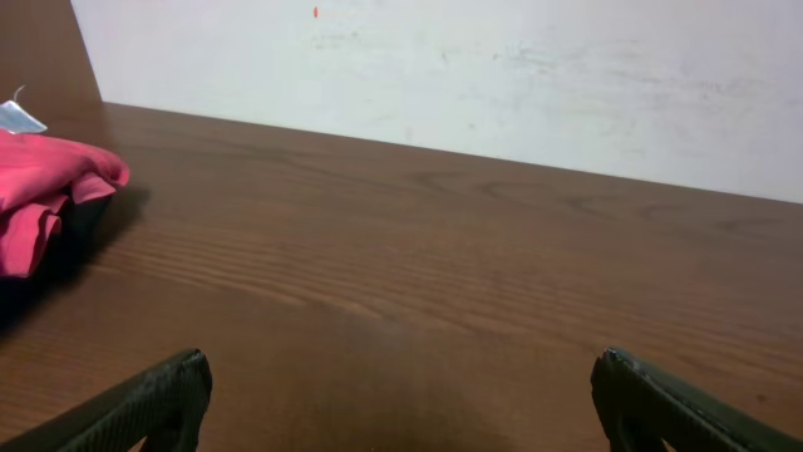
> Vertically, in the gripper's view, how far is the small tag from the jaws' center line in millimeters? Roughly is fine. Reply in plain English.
Offset is 1 mm up.
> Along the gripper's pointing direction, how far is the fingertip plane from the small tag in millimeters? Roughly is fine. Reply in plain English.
279 mm more.
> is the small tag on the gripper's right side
no
